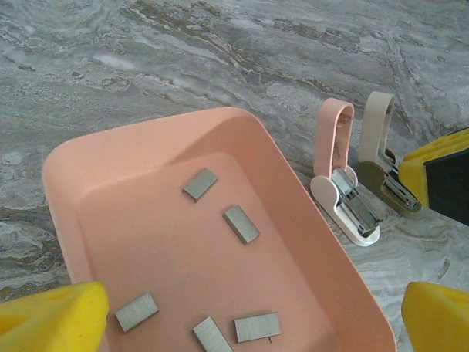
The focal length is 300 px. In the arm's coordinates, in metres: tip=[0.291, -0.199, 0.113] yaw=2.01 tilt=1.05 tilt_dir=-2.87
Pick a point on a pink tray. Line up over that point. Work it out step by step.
Pink tray: at (134, 235)
Going straight down, the gripper lands at: (208, 336)
Error right in the picture ≈ -0.049 m
Error up in the picture ≈ 0.055 m
Picture right, in the arm's axes = (cos(yaw), sin(yaw)) = (cos(2.01), sin(2.01)) = (-0.425, 0.905)
Picture up, in the arm's axes = (-sin(yaw), cos(yaw)) = (-0.905, -0.425)
Move = error right · picture right + error up · picture up = -0.049 · (-0.425, 0.905) + 0.055 · (-0.905, -0.425) = (-0.029, -0.068) m
New position = tip + move = (0.291, -0.199) + (-0.029, -0.068) = (0.262, -0.267) m
Length of the move = √((-0.029)² + (-0.068)²) = 0.074 m
Lined up before moving (within 0.02 m)? 0.074 ≥ 0.02, so no
